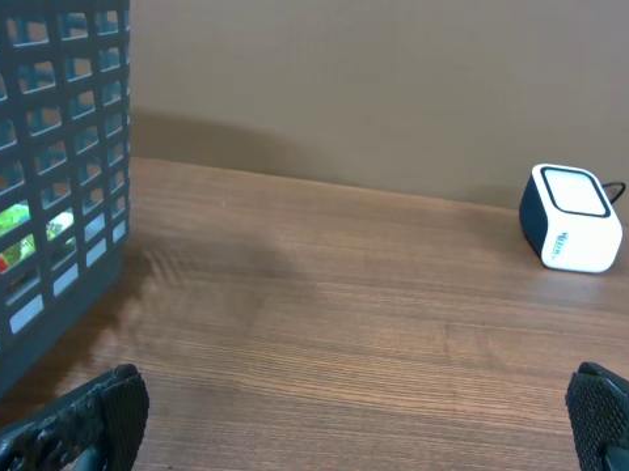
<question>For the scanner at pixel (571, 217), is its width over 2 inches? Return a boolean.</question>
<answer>True</answer>
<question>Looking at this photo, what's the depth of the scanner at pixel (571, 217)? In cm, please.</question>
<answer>47.7</answer>
